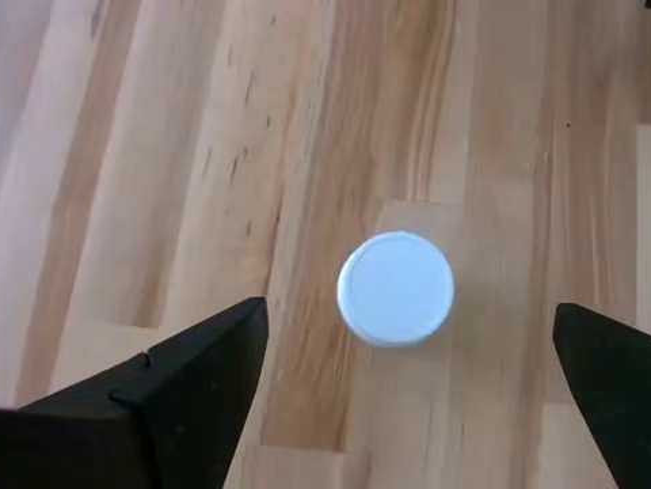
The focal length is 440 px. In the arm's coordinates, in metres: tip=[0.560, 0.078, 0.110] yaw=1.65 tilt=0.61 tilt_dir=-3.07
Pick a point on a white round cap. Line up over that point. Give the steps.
White round cap: pixel (396, 288)
Going straight down, the gripper lands at: (411, 333)
Gap right in the image ≈ -0.004 m
Gap up in the image ≈ 0.013 m
Image right, in the arm's axes = (cos(yaw), sin(yaw)) = (cos(1.65), sin(1.65)) = (-0.079, 0.997)
Image up, in the arm's axes = (-sin(yaw), cos(yaw)) = (-0.997, -0.079)
Move = gap right × image right + gap up × image up = -0.004 × (-0.079, 0.997) + 0.013 × (-0.997, -0.079) = (-0.013, -0.005) m
Target = tip + move = (0.560, 0.078) + (-0.013, -0.005) = (0.547, 0.073) m
Length of the move = √((-0.013)² + (-0.005)²) = 0.014 m
Lined up to begin with (within 0.02 m)? 0.014 < 0.02, so yes
